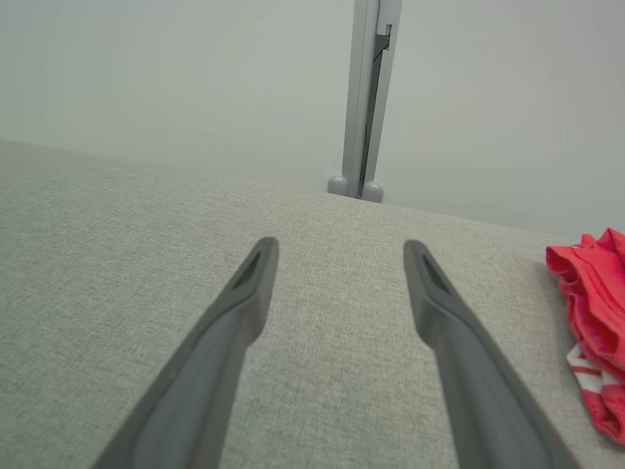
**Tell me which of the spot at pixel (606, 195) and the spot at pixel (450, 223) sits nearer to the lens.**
The spot at pixel (450, 223).

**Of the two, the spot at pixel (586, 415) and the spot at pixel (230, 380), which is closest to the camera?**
The spot at pixel (230, 380).

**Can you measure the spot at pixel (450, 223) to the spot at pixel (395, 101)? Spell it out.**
Twenty-nine centimetres.

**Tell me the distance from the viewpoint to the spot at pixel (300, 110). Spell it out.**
Fifty-six centimetres.

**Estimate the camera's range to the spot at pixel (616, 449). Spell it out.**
Thirteen centimetres.

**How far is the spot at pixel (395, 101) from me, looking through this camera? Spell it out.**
Fifty centimetres.

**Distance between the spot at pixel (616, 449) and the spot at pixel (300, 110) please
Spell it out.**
Fifty-six centimetres.

